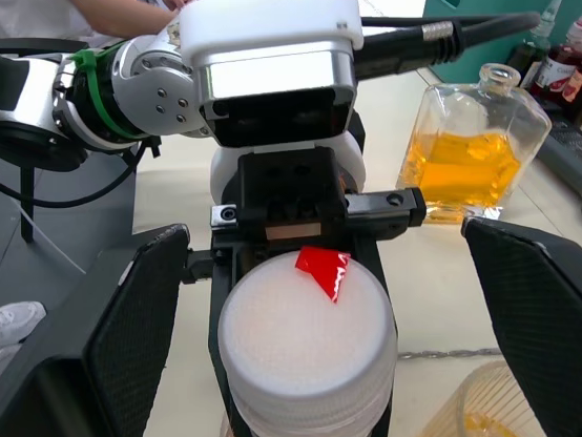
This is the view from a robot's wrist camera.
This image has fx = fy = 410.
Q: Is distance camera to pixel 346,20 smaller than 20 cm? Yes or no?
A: Yes
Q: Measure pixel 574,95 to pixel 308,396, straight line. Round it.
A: About 57 cm.
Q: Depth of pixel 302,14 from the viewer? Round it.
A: Its depth is about 9 cm.
